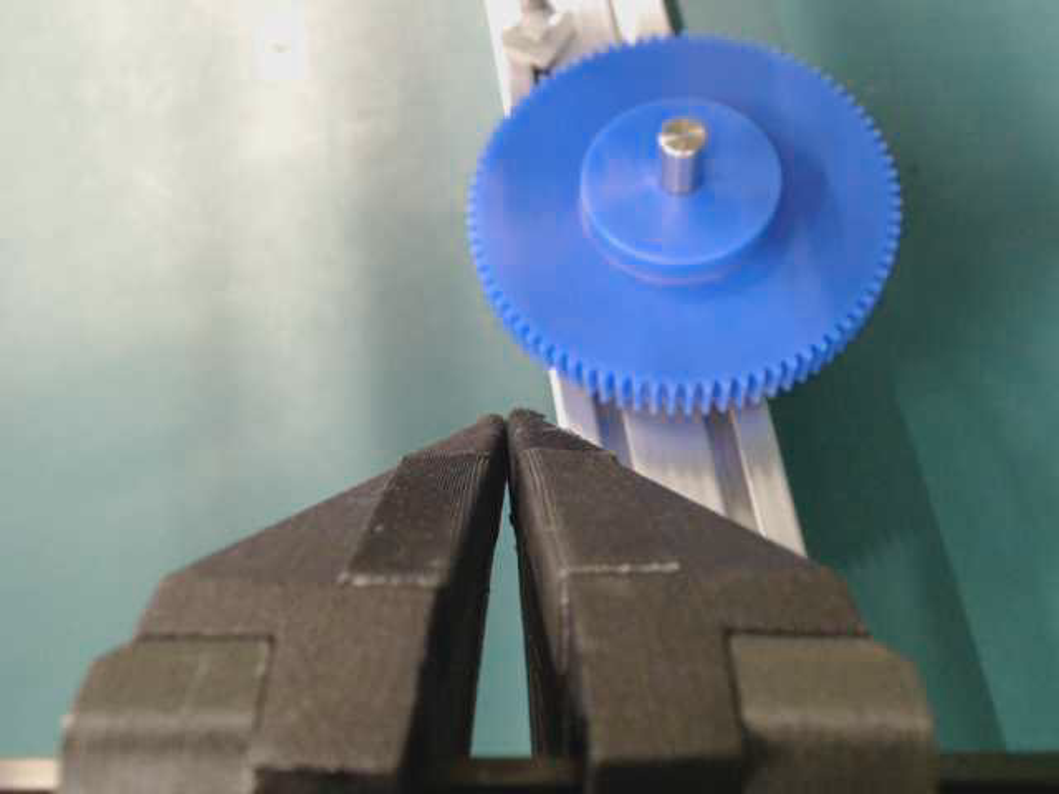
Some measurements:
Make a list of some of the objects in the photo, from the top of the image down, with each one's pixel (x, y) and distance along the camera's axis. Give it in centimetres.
- metal bolt: [680, 141]; 27.4 cm
- blue plastic gear: [735, 291]; 28.7 cm
- aluminum rail: [730, 462]; 29.6 cm

